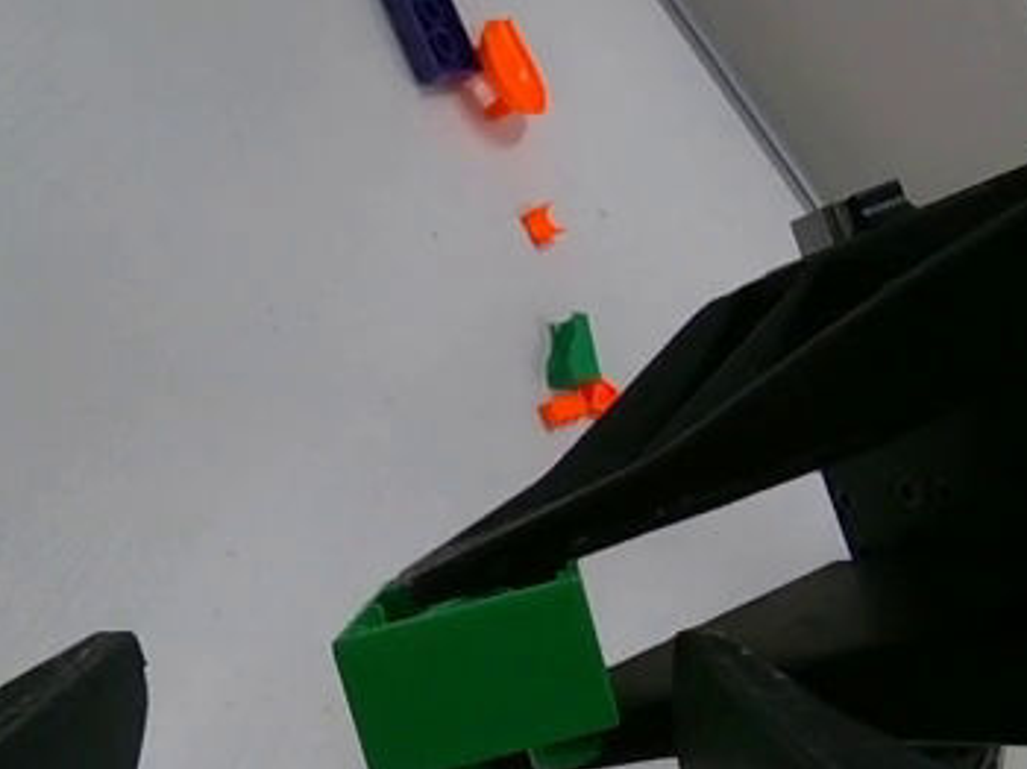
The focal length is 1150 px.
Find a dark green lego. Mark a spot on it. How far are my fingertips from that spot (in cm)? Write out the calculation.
Where the fingertips would meet: pixel (400, 655), depth ≈ 14.9 cm
Dark green lego: pixel (459, 688), depth ≈ 14.0 cm
Ahead = object depth − fingertip depth = 14.0 − 14.9 = -0.9 cm
Right of the fingertips ≈ 0.7 cm
Down from the fingertips ≈ 0.3 cm
Straight-line distance = √(ahead² + right² + down²) = √((-0.9)² + 0.7² + 0.3²) = 1.2 cm
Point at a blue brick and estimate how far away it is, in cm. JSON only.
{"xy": [432, 36], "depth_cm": 49.9}
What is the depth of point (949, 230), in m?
0.152
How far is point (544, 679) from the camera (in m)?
0.139
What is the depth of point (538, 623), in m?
0.138
